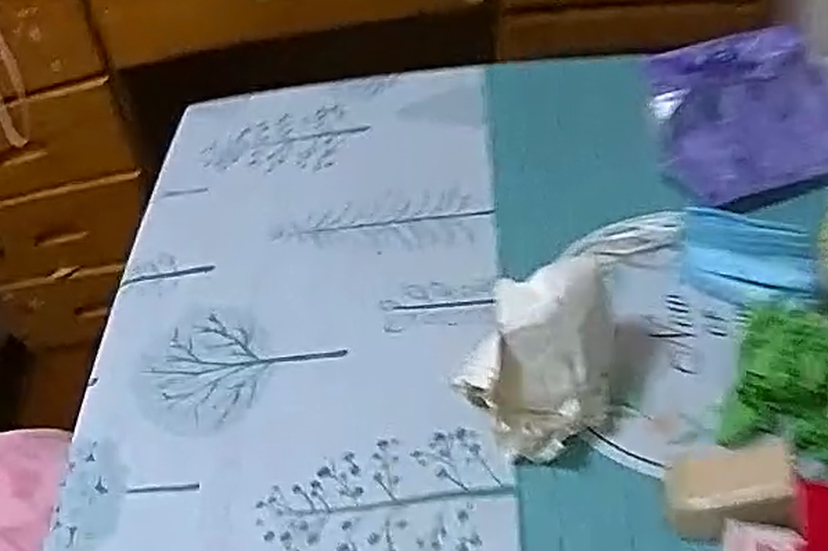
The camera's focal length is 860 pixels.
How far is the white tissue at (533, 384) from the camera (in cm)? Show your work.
True size: about 8.9 cm
Opposite edges: (533, 274), (533, 461)
Apparent size = 461 - 274 = 187 px
Distance = focal length * true size / apparent size = 860 * 8.9 / 187 = 40.9 cm
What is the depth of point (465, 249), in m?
0.52
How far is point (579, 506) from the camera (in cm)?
39.9
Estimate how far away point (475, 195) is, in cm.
55.2
